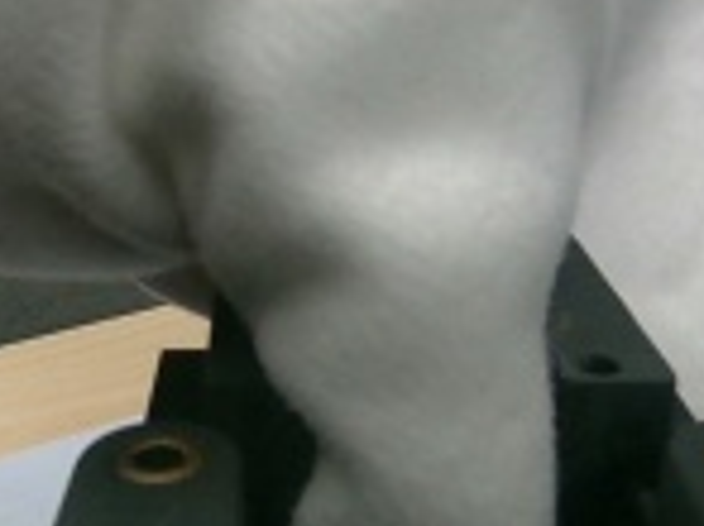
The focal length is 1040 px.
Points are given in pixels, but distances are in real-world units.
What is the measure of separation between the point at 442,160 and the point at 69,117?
28 mm

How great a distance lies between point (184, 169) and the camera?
7.3cm

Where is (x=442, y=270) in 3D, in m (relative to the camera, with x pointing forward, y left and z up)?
(0.065, -0.006, 0.000)

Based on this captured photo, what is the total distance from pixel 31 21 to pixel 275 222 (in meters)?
0.02

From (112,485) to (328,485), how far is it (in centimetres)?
1.5

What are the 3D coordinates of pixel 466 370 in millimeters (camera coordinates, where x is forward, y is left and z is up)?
(67, -7, -7)

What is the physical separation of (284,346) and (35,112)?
26 millimetres

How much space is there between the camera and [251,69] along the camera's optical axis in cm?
6.5

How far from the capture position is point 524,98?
0.07 meters

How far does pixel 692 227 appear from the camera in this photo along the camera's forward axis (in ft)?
0.40

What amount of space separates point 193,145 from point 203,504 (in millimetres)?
24

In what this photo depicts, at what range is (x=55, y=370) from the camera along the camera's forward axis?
0.49 metres

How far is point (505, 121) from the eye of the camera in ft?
0.22

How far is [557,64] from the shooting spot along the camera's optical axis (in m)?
0.07

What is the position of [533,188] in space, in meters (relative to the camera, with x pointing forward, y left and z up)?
(0.068, -0.012, 0.005)

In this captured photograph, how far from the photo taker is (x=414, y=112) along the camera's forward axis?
66mm

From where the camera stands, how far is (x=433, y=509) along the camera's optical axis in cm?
6.8
